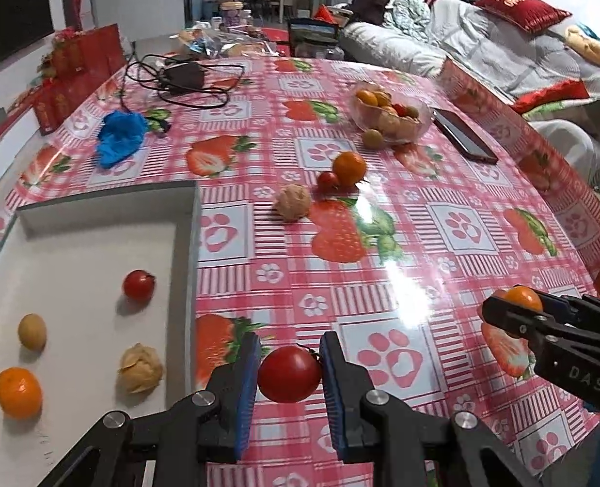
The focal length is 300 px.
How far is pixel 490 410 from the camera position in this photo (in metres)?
0.160

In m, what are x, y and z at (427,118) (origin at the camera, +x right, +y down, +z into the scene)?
(0.181, -0.179, 0.369)

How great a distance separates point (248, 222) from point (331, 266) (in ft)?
0.264

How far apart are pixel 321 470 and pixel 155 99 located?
0.559 m

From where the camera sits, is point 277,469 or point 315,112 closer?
point 277,469

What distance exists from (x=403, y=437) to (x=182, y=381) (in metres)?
0.147

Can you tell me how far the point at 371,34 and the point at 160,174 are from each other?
2.260m

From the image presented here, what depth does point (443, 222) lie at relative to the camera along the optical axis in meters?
0.282

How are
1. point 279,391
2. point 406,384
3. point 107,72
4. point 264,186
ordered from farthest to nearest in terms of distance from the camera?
1. point 107,72
2. point 264,186
3. point 406,384
4. point 279,391

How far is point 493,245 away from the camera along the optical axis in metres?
0.273

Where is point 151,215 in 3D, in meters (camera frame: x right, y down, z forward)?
(-0.133, -0.027, 0.244)

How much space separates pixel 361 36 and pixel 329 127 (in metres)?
2.168

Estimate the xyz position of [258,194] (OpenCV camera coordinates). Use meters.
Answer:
(-0.040, -0.047, 0.279)

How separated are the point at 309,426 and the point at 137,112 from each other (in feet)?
1.615

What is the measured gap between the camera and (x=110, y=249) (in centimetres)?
22.0

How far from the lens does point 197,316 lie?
195 millimetres

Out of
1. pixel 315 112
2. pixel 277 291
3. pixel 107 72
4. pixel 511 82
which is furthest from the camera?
pixel 107 72

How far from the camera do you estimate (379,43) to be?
1.697 metres

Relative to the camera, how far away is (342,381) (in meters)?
0.085

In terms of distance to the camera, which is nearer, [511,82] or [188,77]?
[188,77]

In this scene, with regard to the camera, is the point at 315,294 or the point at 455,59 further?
the point at 455,59

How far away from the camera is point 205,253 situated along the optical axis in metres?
0.231

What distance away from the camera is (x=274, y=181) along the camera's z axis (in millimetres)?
294
